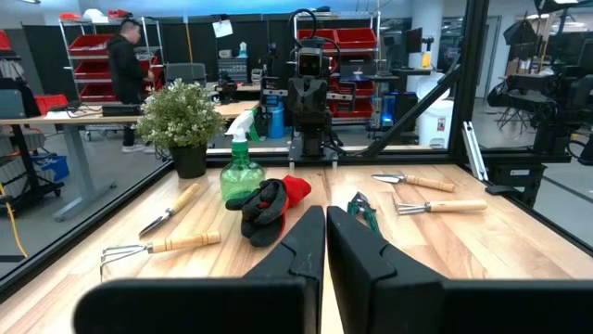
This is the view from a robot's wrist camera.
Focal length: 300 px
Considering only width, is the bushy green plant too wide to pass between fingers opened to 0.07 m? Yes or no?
yes

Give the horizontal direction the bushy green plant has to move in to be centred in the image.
right

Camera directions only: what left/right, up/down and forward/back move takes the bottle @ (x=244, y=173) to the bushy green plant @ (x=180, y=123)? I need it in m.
0.150 m to the left, then 0.100 m up, then 0.095 m forward

